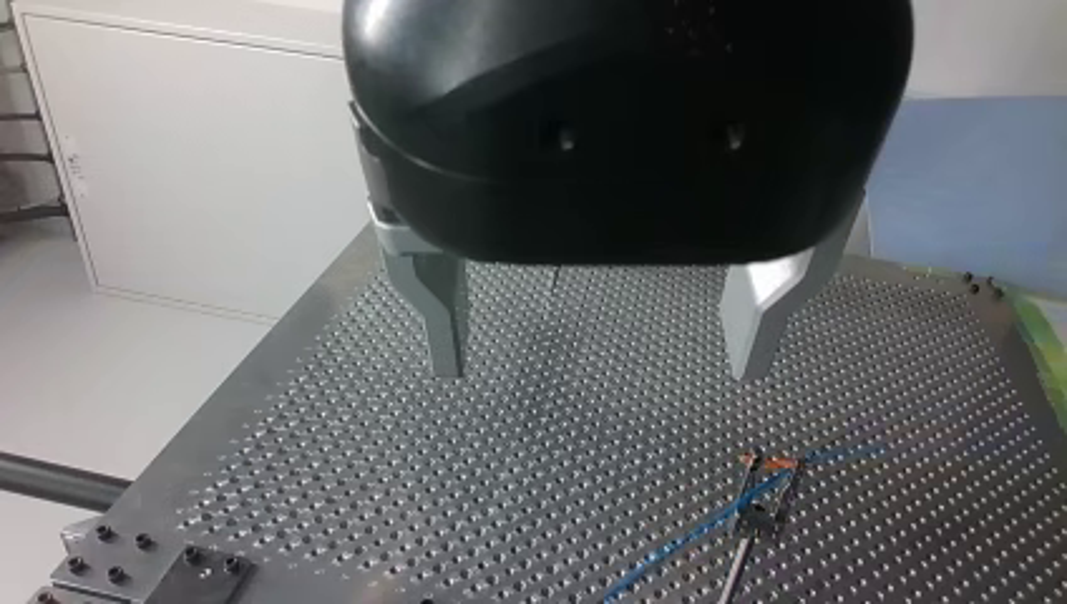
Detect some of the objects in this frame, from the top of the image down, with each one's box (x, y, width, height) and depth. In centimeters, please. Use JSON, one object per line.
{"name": "white cabinet", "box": [908, 0, 159, 98], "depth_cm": 137.2}
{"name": "white cabinet", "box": [20, 3, 347, 317], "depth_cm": 171.8}
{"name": "blue panel", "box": [868, 98, 199, 196], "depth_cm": 122.4}
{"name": "blue cable", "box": [604, 445, 279, 159], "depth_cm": 62.2}
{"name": "black metal bracket", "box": [35, 523, 219, 81], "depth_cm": 53.4}

